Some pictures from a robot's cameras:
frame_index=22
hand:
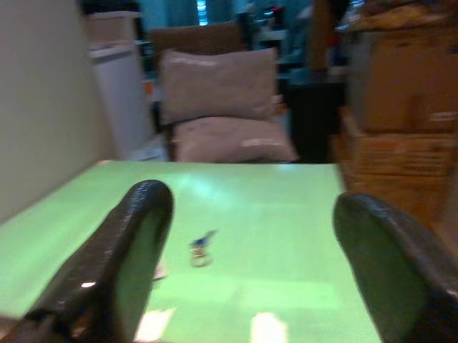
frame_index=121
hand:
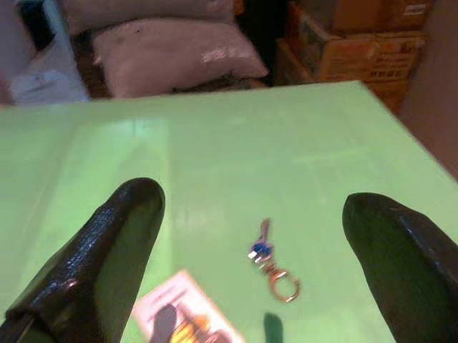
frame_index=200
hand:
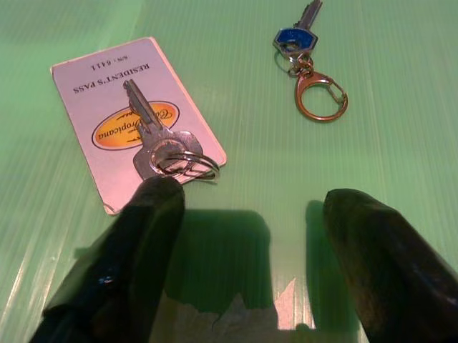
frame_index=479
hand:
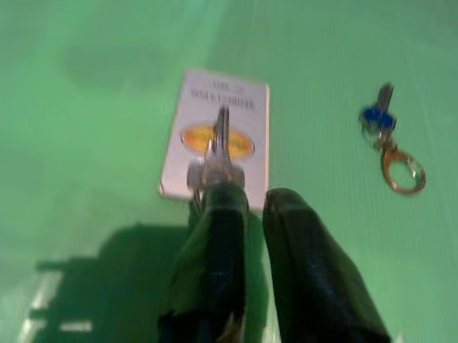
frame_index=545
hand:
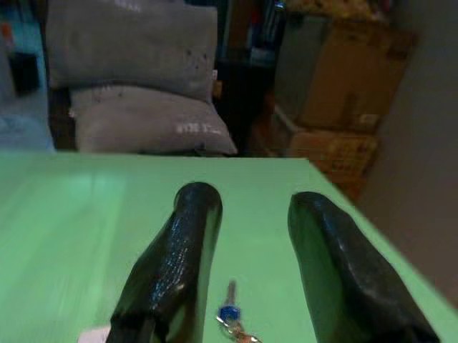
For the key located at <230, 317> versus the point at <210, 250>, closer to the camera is the point at <210, 250>.
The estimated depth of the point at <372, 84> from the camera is 898mm.
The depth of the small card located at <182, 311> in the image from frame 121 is 226mm.
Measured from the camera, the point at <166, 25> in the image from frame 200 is 162mm away.
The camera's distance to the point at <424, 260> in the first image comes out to 62mm.
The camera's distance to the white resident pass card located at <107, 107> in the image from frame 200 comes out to 128mm.
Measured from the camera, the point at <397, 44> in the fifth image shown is 858mm away.
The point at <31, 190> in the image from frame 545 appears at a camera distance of 366mm.
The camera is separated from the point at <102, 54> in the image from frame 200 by 144mm.
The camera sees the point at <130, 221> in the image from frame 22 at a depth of 72mm.
